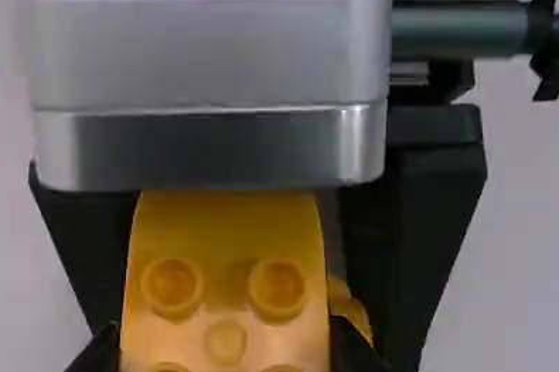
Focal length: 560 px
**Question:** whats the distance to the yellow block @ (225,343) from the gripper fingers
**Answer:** 1 centimeter.

